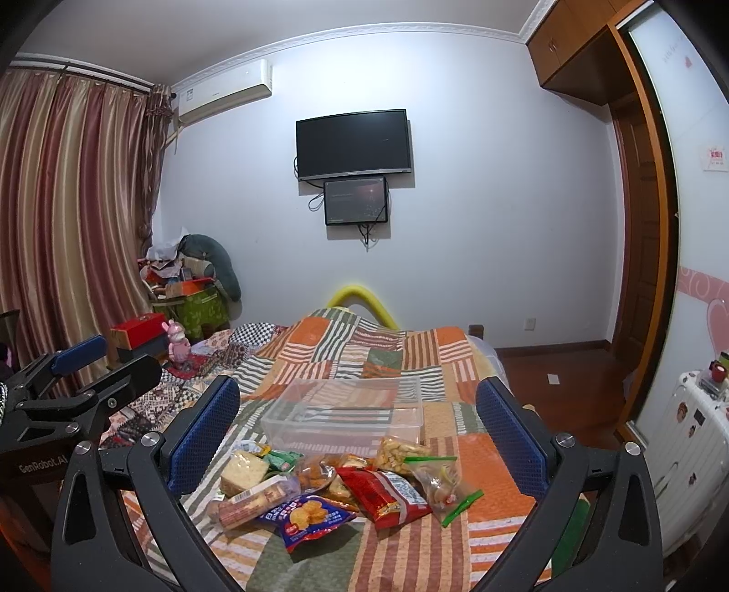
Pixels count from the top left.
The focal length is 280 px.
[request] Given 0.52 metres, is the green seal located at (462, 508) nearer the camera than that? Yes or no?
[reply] Yes
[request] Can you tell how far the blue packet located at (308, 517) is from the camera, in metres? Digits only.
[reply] 0.24
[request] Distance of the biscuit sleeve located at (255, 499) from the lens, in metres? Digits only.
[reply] 0.27
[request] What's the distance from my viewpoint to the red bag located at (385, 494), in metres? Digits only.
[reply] 0.27
